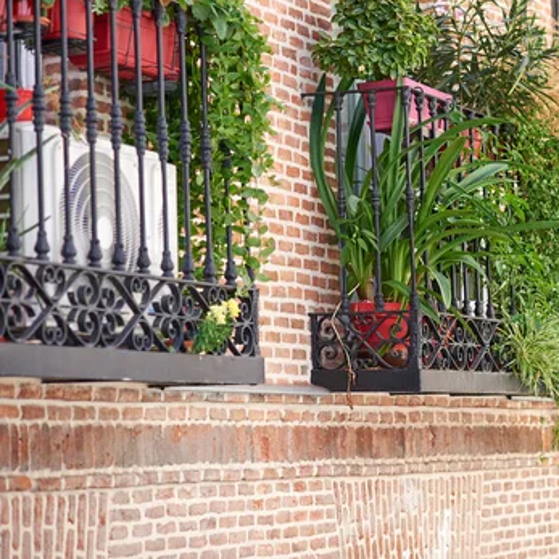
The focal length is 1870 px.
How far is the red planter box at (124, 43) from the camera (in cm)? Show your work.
Opposite edges: (71, 56), (176, 78)
True size: about 39.8 cm
Apparent size = sqrt((176 - 71)^2 + (78 - 56)^2) = 107 px
Depth = focal length * true size / apparent size = 1870 * 39.8 / 107 = 695.6 cm
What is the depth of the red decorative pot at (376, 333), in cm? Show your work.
Opposite edges: (390, 302), (390, 366)
True size: about 28.5 cm
Apparent size = 366 - 302 = 64 px
Depth = focal length * true size / apparent size = 1870 * 28.5 / 64 = 832.7 cm
